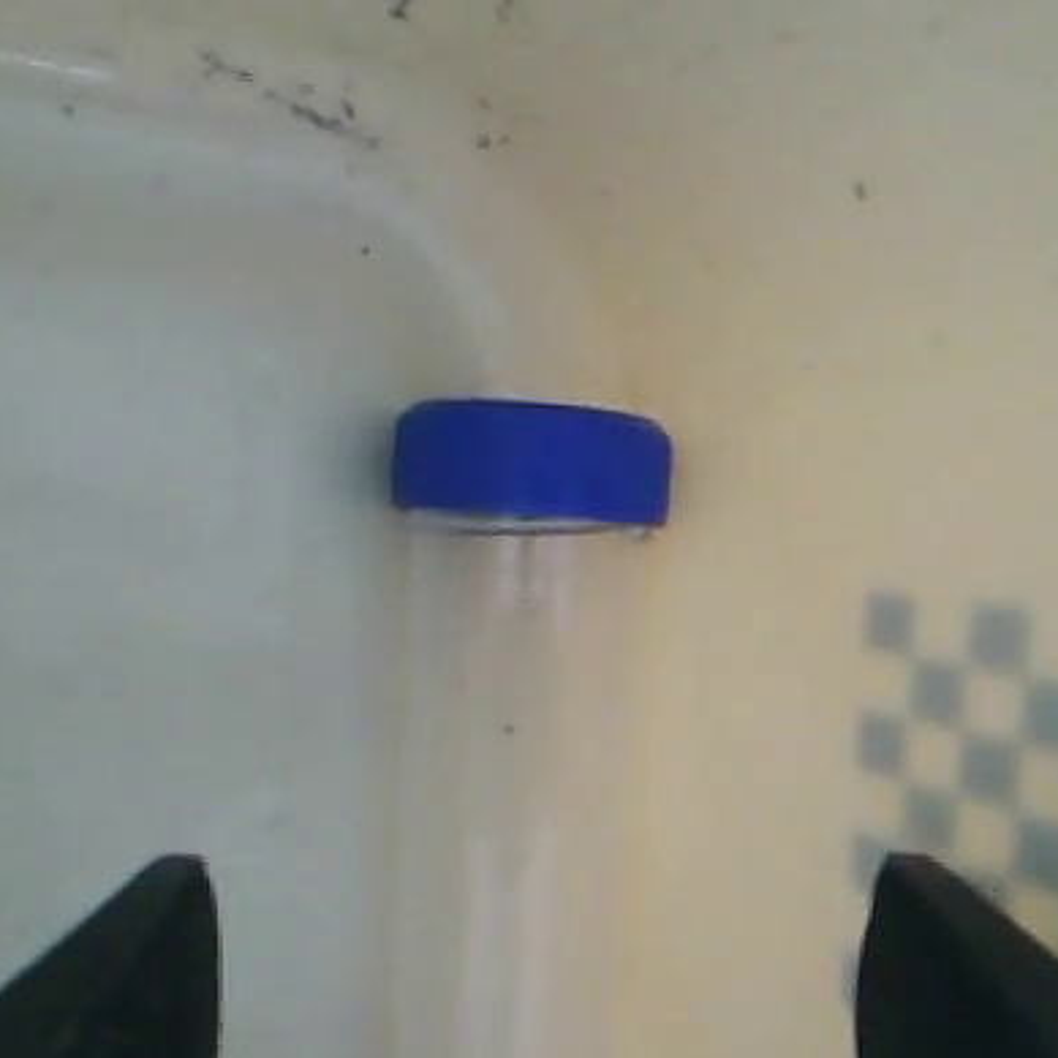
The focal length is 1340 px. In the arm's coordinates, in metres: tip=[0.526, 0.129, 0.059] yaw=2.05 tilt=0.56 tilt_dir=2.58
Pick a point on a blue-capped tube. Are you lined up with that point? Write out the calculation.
Blue-capped tube: at (518, 820)
Spot straight below the gripper: (310, 797)
Gap right in the image ~ 0.029 m
Gap up in the image ~ -0.006 m
Image right, in the arm's axes = (cos(yaw), sin(yaw)) = (cos(2.05), sin(2.05)) = (-0.461, 0.887)
Image up, in the arm's axes = (-sin(yaw), cos(yaw)) = (-0.887, -0.461)
Move = gap right * image right + gap up * image up = 0.029 * (-0.461, 0.887) + (-0.006) * (-0.887, -0.461) = (-0.008, 0.028) m
Goal = tip + move = (0.526, 0.129) + (-0.008, 0.028) = (0.518, 0.157) m
Distance to move = sqrt((-0.008)**2 + 0.028**2) = 0.029 m
Lined up (within 0.02 m)? 0.029 >= 0.02, so no
